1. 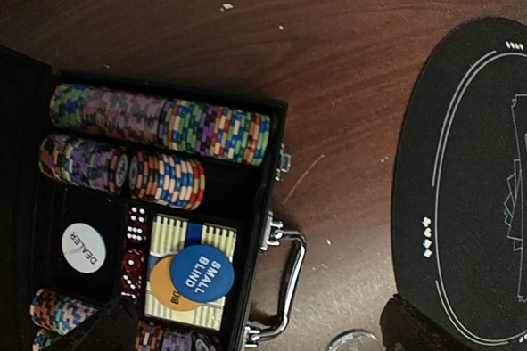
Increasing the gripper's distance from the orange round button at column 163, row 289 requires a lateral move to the right.
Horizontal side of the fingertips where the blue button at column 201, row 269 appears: left
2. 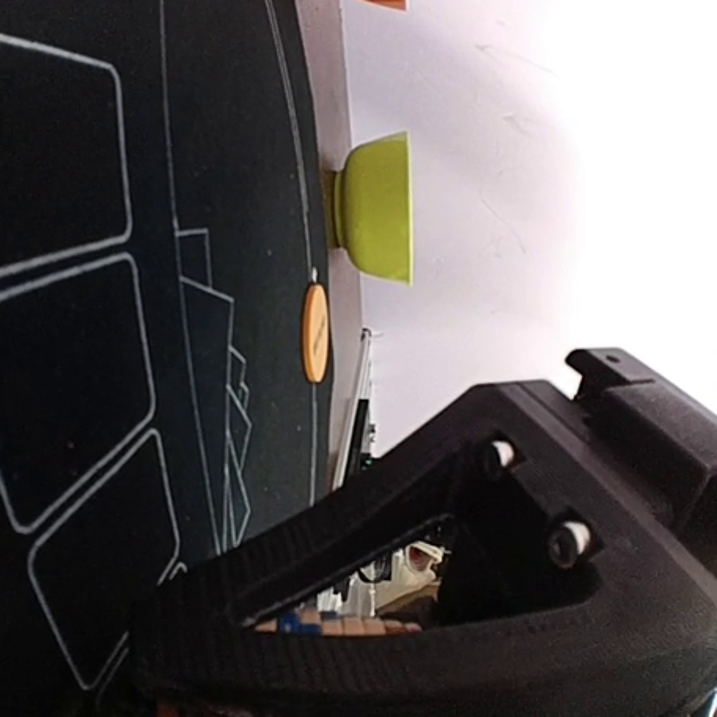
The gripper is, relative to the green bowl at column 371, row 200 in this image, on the left.
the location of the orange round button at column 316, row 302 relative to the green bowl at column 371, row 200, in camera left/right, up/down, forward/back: 38 mm to the left, 77 mm down and 64 mm back
